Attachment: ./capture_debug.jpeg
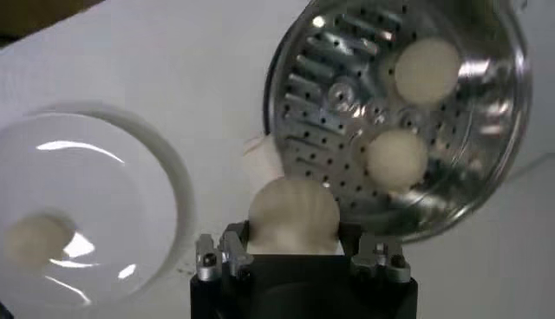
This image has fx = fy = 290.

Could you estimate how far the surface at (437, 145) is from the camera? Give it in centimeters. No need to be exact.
approx. 39 centimetres
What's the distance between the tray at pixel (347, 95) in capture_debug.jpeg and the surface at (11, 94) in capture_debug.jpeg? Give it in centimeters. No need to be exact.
approx. 49 centimetres
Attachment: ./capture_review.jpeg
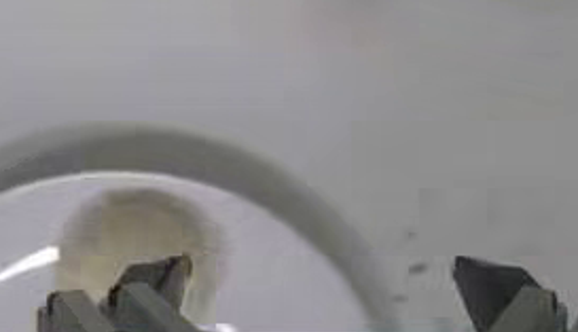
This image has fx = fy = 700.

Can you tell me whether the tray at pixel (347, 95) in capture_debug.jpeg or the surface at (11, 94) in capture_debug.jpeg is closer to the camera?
the tray at pixel (347, 95) in capture_debug.jpeg
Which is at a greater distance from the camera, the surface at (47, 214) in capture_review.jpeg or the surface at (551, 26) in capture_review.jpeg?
the surface at (551, 26) in capture_review.jpeg
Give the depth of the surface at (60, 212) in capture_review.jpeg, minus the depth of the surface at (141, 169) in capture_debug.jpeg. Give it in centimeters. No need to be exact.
-9 centimetres
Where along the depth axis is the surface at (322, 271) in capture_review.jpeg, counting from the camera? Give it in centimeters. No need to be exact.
approx. 40 centimetres
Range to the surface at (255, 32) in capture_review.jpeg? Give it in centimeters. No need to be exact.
approx. 41 centimetres
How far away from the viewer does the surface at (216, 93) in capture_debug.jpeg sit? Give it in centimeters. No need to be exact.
approx. 47 centimetres
